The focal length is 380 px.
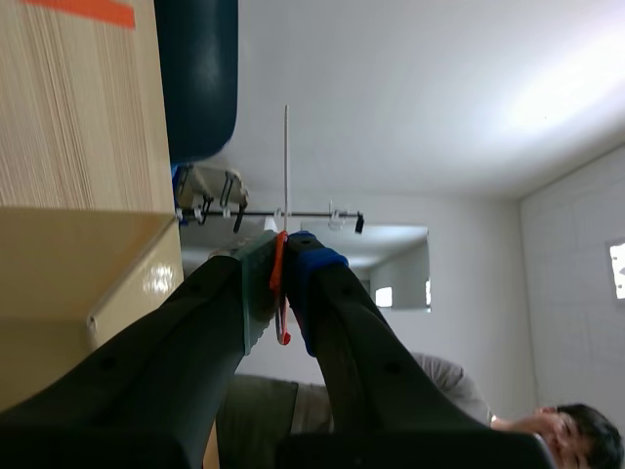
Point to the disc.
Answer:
(285, 166)

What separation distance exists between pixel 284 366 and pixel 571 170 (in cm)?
198.3

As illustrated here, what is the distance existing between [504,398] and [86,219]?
2.72m

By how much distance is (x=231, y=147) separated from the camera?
1966 mm

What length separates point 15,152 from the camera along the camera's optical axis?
0.23 m

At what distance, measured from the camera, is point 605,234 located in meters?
1.89

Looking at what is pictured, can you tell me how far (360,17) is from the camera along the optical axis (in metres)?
1.14

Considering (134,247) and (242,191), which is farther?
(242,191)

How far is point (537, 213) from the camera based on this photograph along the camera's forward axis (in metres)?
2.41

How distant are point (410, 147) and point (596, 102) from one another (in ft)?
2.54

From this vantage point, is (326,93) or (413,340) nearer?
(326,93)

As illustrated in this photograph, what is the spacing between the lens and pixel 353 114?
5.443 feet

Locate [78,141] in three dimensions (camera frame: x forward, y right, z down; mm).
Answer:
(299, -190, -72)

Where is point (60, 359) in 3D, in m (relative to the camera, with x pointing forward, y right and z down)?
(0.138, -0.094, 0.046)

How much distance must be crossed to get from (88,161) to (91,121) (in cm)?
3.4

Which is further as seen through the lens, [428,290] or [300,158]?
[428,290]

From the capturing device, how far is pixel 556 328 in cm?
221.2

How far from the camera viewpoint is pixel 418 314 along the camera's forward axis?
2.48 metres
